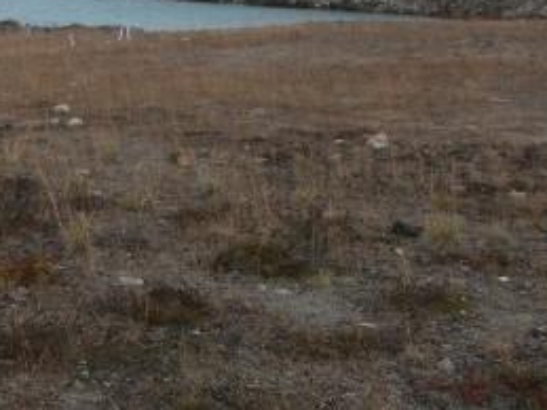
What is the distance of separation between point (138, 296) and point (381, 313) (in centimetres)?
224

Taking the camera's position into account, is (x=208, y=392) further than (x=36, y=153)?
No

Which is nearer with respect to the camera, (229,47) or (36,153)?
(36,153)

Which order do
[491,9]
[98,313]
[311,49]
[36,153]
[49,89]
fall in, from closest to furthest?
[98,313], [36,153], [49,89], [311,49], [491,9]

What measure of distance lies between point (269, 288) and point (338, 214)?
2.56 m

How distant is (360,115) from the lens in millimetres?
18978

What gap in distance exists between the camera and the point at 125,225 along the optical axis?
11.8 meters

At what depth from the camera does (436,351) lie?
8460 millimetres

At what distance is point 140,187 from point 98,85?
953cm

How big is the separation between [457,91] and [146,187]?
1001cm

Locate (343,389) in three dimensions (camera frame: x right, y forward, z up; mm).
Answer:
(528, 7701, -1406)

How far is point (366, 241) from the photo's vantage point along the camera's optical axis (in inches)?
446

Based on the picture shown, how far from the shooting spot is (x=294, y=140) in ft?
54.6

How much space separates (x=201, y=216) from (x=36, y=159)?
151 inches

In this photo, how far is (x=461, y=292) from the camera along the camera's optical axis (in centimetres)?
983

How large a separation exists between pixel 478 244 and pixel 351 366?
3.71m

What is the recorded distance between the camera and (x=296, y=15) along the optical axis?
5584cm

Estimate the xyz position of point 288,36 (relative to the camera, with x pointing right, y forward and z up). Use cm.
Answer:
(41, 3324, 528)

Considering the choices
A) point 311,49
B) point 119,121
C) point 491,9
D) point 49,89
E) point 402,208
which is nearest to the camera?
point 402,208

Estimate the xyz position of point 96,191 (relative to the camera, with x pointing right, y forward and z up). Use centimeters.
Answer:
(-232, 1322, 18)

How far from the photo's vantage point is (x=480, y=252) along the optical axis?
11057 mm

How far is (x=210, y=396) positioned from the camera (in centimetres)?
751

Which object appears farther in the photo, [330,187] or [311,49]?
[311,49]
